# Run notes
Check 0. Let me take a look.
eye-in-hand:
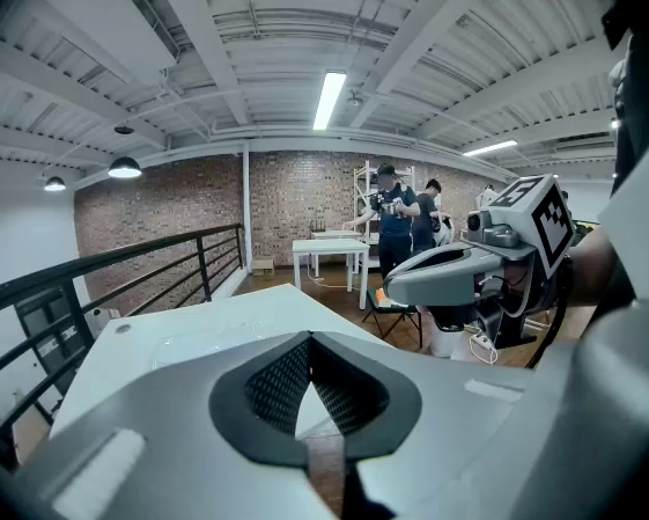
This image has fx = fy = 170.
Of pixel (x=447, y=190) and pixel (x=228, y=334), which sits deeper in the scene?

Pixel (x=447, y=190)

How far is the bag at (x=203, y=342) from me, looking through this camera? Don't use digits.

Forty-one centimetres

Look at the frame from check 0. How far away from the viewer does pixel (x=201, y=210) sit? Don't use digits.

Two hundred eighty-three centimetres

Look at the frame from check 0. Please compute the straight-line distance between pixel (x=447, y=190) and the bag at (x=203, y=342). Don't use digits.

Five hundred twenty-two centimetres

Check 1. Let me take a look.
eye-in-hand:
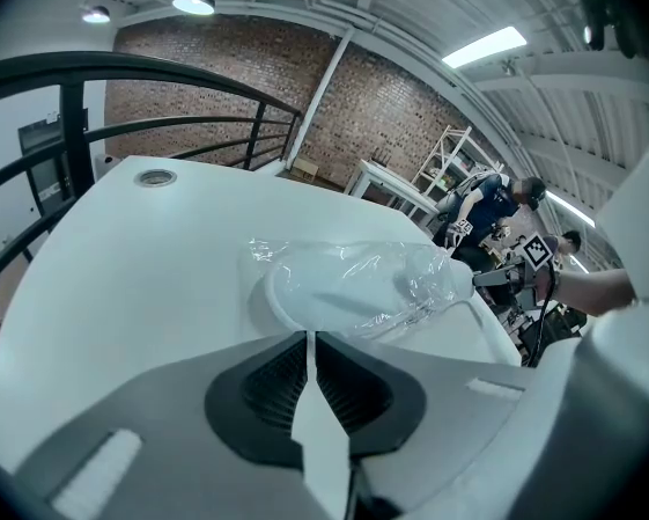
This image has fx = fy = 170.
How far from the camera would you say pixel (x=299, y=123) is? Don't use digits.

Two hundred thirty-two centimetres

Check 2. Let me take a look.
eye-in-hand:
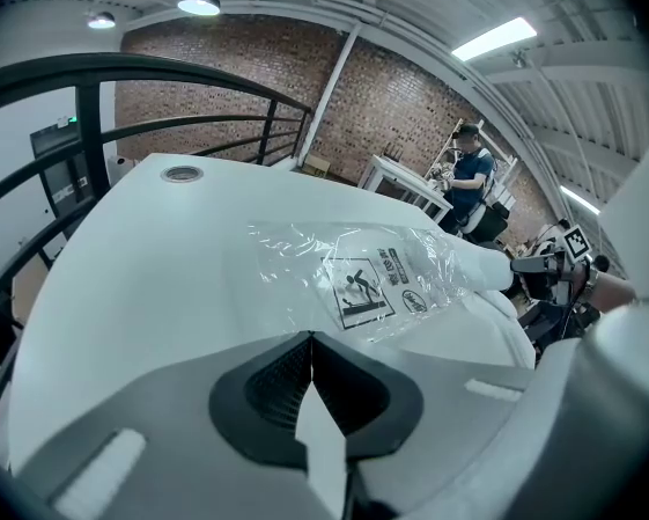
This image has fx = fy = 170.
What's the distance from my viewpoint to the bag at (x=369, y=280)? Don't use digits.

Twenty-two centimetres

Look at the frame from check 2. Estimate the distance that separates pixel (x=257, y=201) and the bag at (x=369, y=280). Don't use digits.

Nineteen centimetres

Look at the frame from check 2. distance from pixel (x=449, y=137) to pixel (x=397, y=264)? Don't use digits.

Three hundred forty-seven centimetres

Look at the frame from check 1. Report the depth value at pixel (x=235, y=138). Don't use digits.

Two hundred forty-three centimetres

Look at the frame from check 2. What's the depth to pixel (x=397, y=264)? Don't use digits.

Twenty-seven centimetres

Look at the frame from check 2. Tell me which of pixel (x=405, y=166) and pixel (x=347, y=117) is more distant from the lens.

Pixel (x=405, y=166)

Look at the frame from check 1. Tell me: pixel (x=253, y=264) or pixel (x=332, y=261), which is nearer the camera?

Pixel (x=253, y=264)

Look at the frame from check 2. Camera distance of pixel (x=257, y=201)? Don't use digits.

Twenty-three centimetres

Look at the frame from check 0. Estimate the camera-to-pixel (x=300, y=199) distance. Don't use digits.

Three hundred nineteen centimetres

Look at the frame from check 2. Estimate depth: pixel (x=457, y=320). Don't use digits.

Twenty-three centimetres

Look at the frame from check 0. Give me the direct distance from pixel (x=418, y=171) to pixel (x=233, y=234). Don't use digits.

Four hundred twenty-six centimetres

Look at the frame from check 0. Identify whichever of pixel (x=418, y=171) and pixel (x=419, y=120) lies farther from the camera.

Pixel (x=418, y=171)

